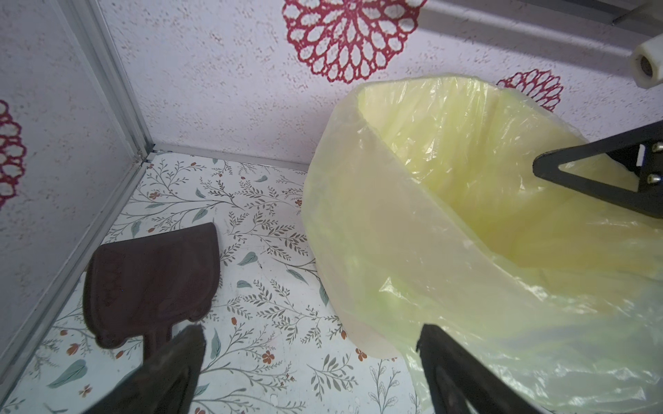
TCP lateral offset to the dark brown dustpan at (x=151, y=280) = 22.2 cm to the left
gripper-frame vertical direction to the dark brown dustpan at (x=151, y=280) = down
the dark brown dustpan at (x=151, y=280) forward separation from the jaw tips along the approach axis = 19.0 cm
